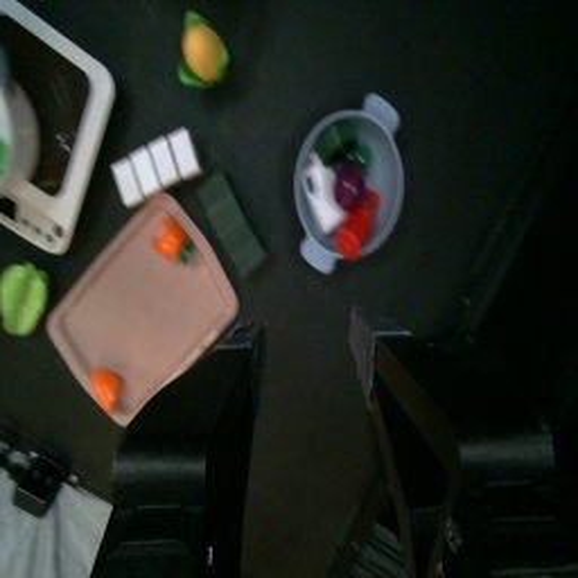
<question>Could you estimate how far the spot at (222, 226) is from the camera? Measure in centimetres. Leave out the unit.</question>
<answer>41.2</answer>
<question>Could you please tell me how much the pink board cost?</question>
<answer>I can't tell the price of the pink board from the photo.</answer>
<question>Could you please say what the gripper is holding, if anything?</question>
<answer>The gripper isn't holding anything.</answer>
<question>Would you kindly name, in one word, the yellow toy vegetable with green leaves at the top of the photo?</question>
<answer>Corn</answer>
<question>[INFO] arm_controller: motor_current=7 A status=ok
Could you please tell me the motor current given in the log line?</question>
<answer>The motor current is 7 A.</answer>
